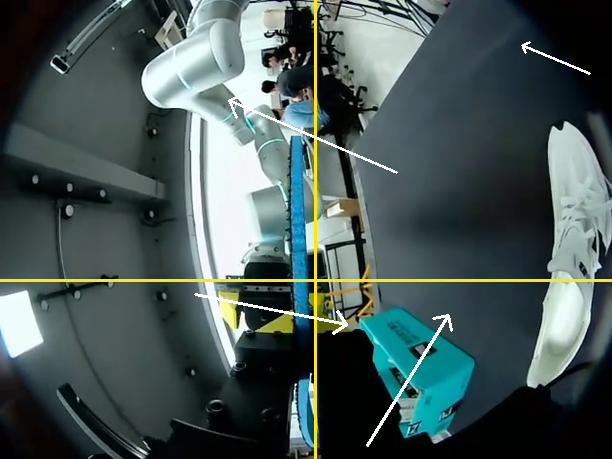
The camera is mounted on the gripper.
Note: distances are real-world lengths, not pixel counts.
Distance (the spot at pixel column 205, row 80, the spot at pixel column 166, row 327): 3.40 metres
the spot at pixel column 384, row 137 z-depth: 0.55 metres
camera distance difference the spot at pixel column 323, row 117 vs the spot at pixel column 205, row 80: 1.72 metres
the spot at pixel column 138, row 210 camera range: 2.24 metres
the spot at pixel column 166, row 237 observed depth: 2.72 metres
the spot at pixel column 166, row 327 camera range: 2.39 metres
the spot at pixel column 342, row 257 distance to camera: 3.26 metres
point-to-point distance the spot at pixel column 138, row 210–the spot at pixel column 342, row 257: 3.34 metres
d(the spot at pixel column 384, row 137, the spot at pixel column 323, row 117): 1.71 metres
